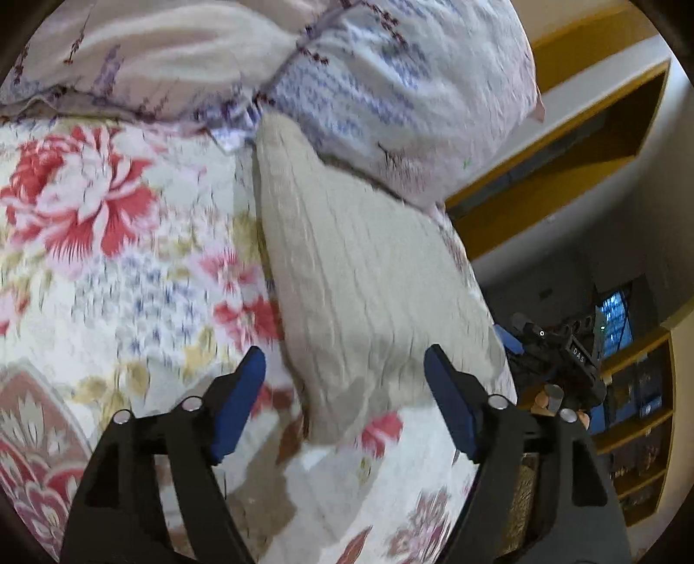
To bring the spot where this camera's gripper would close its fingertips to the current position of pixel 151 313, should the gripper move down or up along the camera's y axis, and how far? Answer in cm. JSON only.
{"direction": "up", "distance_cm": 2.1}

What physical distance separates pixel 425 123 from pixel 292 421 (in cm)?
34.6

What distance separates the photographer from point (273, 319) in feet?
0.531

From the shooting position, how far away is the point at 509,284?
9.591 ft

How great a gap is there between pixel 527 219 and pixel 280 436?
177.4 cm

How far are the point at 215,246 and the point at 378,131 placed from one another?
0.794 ft

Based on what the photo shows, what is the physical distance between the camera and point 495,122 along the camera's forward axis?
0.318 metres

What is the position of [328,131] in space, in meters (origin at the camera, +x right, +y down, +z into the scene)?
(-0.018, -0.167, 0.261)

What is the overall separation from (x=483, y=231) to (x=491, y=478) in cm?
182.7

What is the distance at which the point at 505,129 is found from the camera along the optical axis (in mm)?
347

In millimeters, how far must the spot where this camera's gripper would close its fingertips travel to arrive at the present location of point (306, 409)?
48

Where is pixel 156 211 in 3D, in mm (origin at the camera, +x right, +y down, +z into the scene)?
(-110, -42, 123)

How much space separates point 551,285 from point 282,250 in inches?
143.09

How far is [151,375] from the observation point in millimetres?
88

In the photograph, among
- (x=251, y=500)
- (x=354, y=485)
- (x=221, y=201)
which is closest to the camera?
(x=251, y=500)

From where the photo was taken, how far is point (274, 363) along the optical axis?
0.480 feet

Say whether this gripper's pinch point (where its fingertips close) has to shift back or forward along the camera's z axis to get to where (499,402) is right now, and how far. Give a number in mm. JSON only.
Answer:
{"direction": "back", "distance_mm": 60}

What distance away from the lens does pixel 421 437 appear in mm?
200

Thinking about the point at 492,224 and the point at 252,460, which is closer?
the point at 252,460

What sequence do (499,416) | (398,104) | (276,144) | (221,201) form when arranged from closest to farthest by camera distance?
1. (499,416)
2. (221,201)
3. (276,144)
4. (398,104)

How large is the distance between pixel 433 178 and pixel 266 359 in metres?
0.373

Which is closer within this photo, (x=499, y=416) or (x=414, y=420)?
(x=499, y=416)

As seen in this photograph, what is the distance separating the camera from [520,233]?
1406mm

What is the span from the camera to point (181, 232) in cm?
13.2

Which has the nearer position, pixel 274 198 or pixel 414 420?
pixel 274 198

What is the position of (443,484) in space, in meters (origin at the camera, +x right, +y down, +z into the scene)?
(0.094, 0.191, 0.185)

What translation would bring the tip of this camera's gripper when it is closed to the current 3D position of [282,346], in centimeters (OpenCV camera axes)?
(-3.8, 0.4, 2.6)
